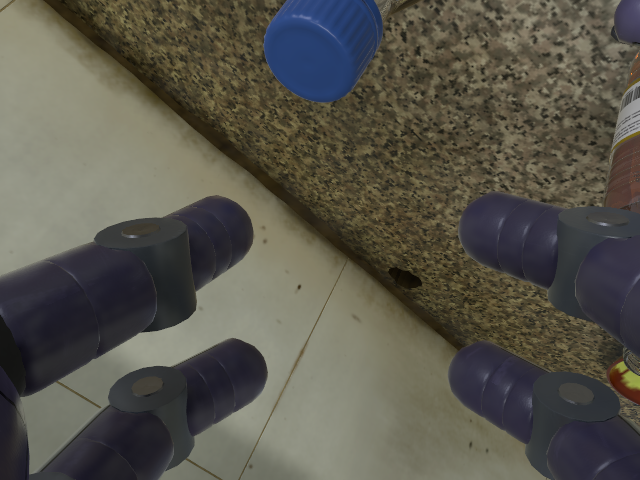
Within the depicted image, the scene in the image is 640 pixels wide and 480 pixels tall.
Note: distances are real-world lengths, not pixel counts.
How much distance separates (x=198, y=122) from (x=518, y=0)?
36.5cm

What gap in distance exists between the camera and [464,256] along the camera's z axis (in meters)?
0.603

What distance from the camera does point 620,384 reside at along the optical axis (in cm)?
61.7

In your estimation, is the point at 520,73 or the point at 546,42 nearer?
the point at 546,42

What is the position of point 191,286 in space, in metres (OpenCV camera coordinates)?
(-0.028, 0.010, 0.122)

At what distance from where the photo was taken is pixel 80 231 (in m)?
0.522

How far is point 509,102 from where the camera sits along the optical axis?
42.7cm

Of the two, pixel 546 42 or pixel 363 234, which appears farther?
pixel 363 234

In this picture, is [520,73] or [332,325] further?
[332,325]

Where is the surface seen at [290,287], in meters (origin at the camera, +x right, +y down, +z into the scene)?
(-0.034, 0.055, 0.639)

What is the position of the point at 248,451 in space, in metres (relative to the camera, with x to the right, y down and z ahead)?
(-0.073, 0.216, 0.564)

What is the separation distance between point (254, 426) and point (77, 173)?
0.310 m

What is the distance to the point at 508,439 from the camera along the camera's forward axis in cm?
78.4

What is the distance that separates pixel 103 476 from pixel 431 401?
25.77 inches

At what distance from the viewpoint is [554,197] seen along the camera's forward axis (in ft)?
1.585

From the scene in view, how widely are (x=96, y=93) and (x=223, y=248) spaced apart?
502 mm

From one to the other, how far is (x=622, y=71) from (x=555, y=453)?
0.332 meters

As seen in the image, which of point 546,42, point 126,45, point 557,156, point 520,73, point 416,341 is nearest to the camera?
point 546,42

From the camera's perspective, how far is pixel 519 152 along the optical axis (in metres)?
0.461

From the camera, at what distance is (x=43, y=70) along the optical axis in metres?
0.538

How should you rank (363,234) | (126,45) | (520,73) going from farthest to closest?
(363,234)
(126,45)
(520,73)

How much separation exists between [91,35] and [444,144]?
1.243 ft

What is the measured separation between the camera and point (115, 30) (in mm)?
555
